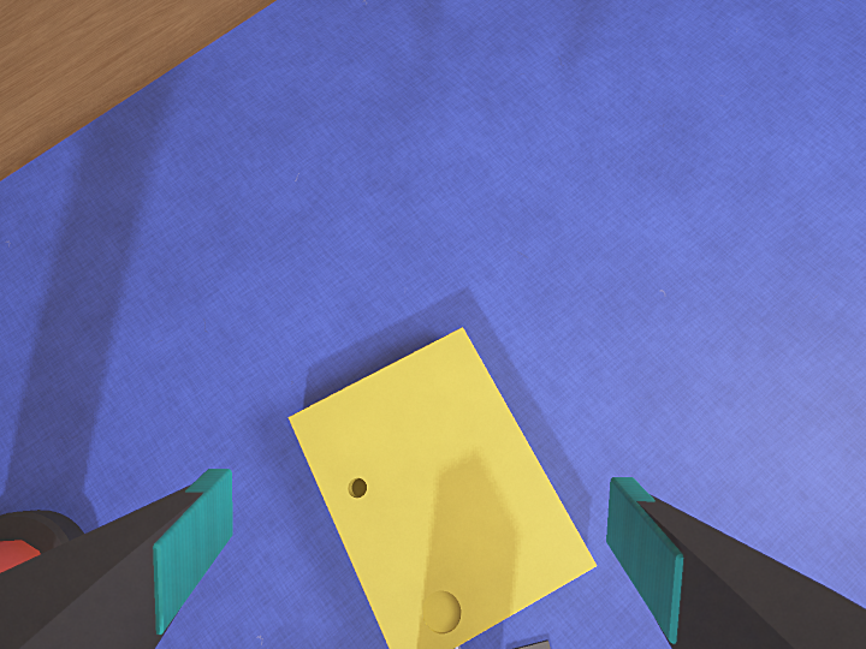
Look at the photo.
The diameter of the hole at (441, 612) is 23mm.
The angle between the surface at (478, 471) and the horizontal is 0 deg.
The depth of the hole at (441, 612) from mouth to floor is 4mm.
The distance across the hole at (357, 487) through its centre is 12mm.
